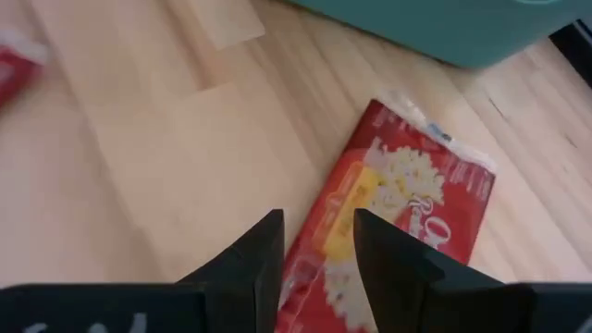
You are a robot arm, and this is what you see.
- the popcorn bag @ column 408, row 174 lateral offset (m; use signs: + is right): +0.07
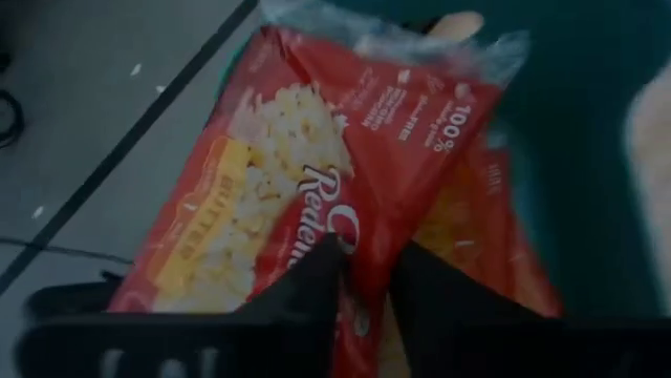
- the popcorn bag @ column 341, row 129 lateral offset (m; count right as positive): -0.01
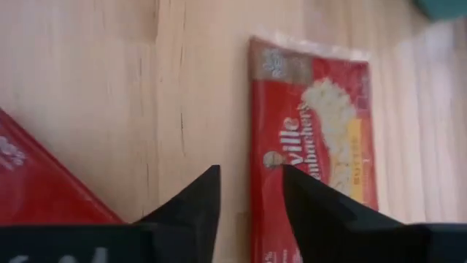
- the popcorn bag @ column 311, row 131 lateral offset (m; count right as positive): +0.04
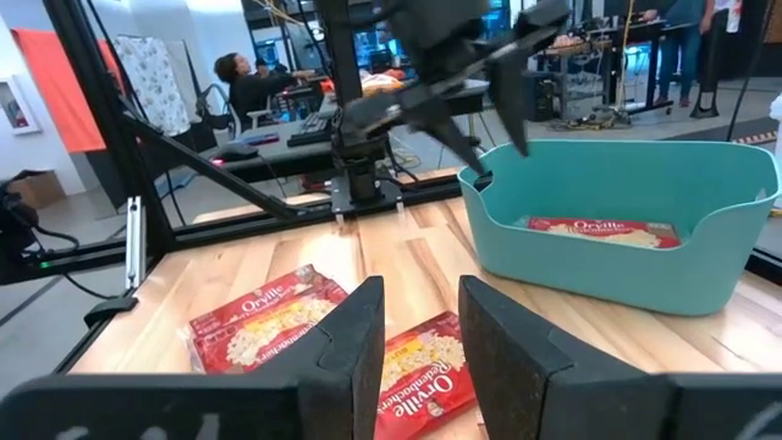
- the popcorn bag @ column 428, row 391 lateral offset (m; positive means right): +0.02
